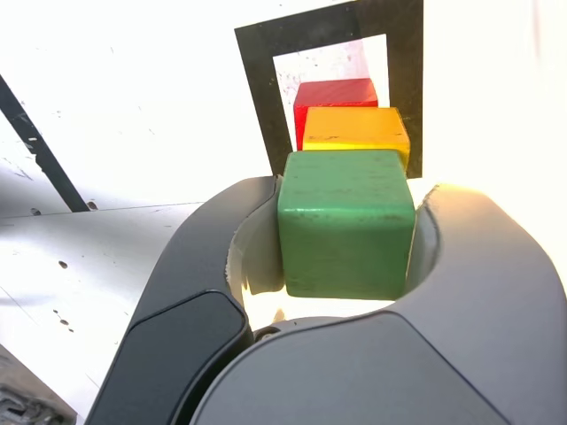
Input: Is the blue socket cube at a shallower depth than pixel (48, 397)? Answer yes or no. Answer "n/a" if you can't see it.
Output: n/a
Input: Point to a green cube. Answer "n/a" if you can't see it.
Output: (346, 221)
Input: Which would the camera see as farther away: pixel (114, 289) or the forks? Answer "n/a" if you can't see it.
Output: n/a
